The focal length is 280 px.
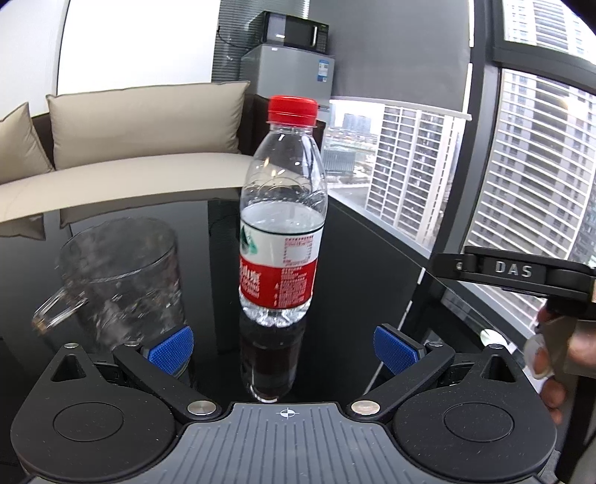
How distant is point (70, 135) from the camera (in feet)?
3.098

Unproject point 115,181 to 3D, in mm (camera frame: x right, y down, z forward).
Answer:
(-542, -269, 774)

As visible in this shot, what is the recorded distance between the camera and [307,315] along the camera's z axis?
0.899 feet

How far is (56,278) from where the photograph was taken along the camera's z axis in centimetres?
27.7

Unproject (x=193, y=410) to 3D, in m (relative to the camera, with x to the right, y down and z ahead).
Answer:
(-0.023, 0.037, 0.062)

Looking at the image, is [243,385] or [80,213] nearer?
[243,385]

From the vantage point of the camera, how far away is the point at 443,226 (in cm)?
120.2

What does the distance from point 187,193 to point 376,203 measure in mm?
1329

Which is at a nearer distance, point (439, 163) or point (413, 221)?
point (439, 163)

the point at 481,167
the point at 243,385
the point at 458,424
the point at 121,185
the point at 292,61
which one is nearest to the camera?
the point at 458,424

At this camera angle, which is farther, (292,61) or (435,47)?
(292,61)

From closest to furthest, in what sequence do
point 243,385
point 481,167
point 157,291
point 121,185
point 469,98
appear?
point 157,291 < point 243,385 < point 121,185 < point 469,98 < point 481,167

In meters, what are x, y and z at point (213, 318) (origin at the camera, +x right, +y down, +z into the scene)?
(-0.066, 0.052, 0.260)

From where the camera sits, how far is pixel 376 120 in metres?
1.443

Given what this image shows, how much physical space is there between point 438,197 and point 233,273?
50.05 inches

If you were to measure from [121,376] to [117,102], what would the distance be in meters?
1.388

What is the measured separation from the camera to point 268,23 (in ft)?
4.356

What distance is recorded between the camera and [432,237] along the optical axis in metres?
1.317

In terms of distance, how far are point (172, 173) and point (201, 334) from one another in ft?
2.656

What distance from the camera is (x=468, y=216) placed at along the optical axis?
1.163m

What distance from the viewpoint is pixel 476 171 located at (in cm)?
103.5

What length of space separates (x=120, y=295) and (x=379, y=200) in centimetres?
166.1

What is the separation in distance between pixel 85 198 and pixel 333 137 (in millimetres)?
1662
